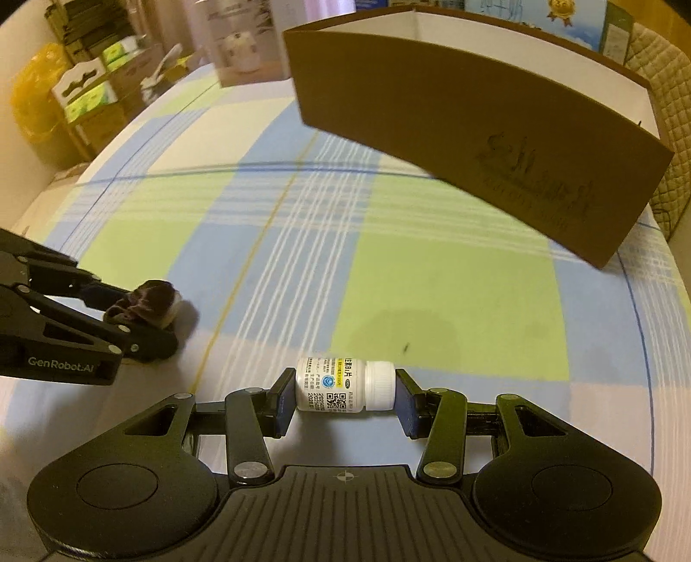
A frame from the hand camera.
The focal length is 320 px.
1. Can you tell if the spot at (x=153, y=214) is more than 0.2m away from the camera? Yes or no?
Yes.
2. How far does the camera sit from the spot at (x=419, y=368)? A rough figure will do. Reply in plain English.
The camera sees the spot at (x=419, y=368) at a depth of 0.17m.
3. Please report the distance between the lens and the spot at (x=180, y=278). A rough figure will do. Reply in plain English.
The distance between the lens and the spot at (x=180, y=278) is 0.23m.
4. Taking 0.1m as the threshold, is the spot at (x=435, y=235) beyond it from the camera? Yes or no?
Yes.
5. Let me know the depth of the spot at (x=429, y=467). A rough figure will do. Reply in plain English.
The distance from the camera to the spot at (x=429, y=467) is 0.06m.
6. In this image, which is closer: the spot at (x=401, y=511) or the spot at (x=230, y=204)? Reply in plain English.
For the spot at (x=401, y=511) versus the spot at (x=230, y=204), closer to the camera is the spot at (x=401, y=511).
